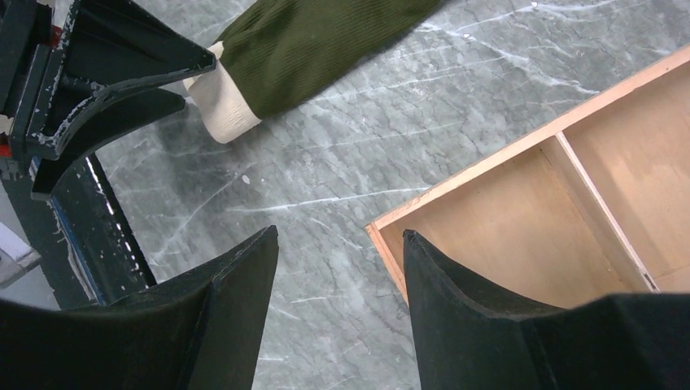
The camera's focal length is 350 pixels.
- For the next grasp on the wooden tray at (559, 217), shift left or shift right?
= right
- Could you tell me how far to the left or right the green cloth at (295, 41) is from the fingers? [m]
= 0.033 to the left
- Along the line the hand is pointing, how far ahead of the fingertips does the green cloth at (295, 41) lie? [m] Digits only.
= 0.155
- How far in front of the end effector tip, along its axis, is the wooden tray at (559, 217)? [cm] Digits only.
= 5.0
